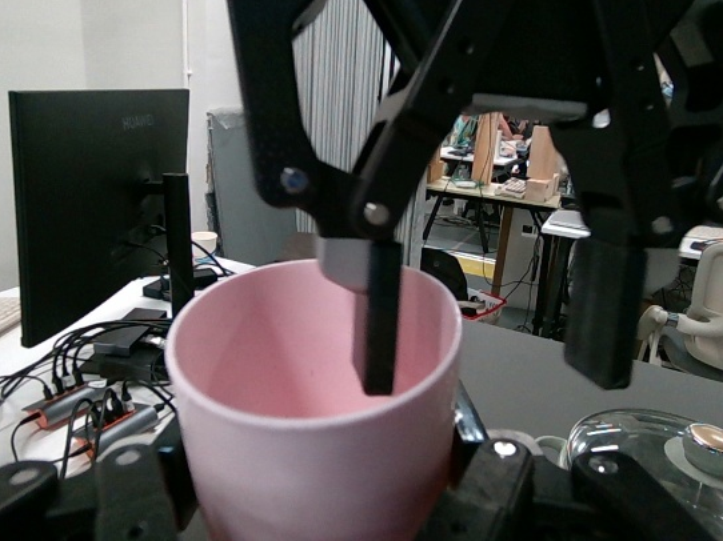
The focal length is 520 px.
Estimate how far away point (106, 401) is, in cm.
73.1
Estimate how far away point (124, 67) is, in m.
2.24
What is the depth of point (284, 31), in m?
0.11
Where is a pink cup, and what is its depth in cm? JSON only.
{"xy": [300, 457], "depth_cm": 9.4}
